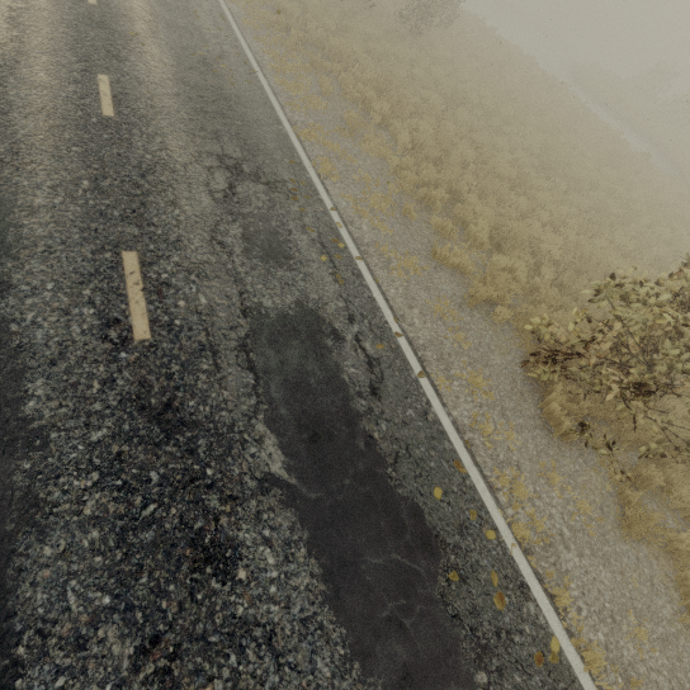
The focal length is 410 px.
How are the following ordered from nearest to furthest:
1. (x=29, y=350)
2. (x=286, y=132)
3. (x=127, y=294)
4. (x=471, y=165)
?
(x=29, y=350) < (x=127, y=294) < (x=286, y=132) < (x=471, y=165)

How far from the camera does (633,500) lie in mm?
6019

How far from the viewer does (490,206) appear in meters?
10.5

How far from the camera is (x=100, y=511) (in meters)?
3.80

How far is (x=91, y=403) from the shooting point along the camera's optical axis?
433 cm

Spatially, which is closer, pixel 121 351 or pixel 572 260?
pixel 121 351

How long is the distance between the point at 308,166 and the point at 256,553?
294 inches

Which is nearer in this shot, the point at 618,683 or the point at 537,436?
the point at 618,683

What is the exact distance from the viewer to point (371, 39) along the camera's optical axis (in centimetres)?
1535

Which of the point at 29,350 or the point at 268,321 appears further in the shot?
the point at 268,321

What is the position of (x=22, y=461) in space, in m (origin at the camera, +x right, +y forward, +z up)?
(-2.95, 3.86, -1.06)

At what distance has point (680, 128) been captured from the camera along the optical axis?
87.6 ft

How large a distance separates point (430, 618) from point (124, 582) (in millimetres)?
2896

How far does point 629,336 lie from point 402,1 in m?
23.3

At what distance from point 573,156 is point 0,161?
18062 mm

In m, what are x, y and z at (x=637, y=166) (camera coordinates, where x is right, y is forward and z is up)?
(13.13, 17.54, 8.00)

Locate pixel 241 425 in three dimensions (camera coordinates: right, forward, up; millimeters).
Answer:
(-1167, 4692, -911)

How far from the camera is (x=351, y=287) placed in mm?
6801

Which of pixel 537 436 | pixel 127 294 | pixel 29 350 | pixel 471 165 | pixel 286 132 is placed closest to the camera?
pixel 29 350

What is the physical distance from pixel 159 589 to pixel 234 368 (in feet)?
7.72

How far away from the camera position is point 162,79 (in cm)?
866
